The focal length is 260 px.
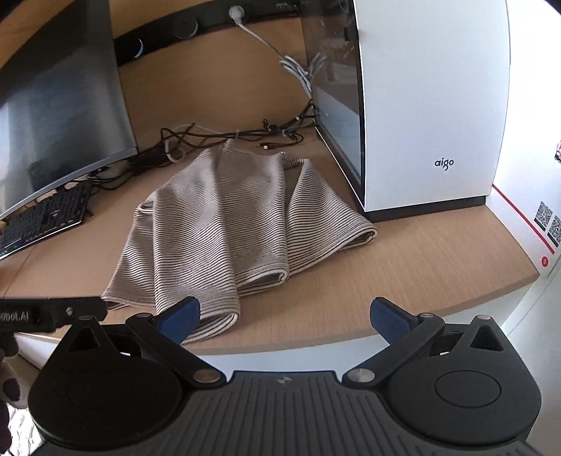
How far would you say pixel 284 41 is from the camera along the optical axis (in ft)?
1.562

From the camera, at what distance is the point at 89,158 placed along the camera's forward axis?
0.417 meters

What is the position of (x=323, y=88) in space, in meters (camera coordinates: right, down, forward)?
(0.068, -0.262, 0.403)

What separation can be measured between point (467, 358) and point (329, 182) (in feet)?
1.179

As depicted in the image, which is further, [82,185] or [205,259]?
[82,185]

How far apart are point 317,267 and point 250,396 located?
0.219 meters

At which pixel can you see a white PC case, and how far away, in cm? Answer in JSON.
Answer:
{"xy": [427, 104], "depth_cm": 20.9}

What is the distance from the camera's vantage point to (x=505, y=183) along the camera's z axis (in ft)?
0.800

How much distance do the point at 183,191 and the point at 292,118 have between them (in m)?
0.363

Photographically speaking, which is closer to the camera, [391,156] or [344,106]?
[391,156]

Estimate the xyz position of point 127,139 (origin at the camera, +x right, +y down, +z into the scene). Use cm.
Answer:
(-30.1, -18.6, 40.7)

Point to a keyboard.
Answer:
[41,218]

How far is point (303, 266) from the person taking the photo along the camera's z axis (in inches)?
10.12

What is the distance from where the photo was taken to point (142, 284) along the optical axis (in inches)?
10.57

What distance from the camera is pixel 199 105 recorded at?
557 millimetres

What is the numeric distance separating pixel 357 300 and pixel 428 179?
0.544 feet

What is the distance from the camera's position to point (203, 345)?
0.691ft

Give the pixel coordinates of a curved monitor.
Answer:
(52, 116)

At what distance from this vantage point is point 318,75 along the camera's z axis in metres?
0.415

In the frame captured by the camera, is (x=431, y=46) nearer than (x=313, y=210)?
Yes
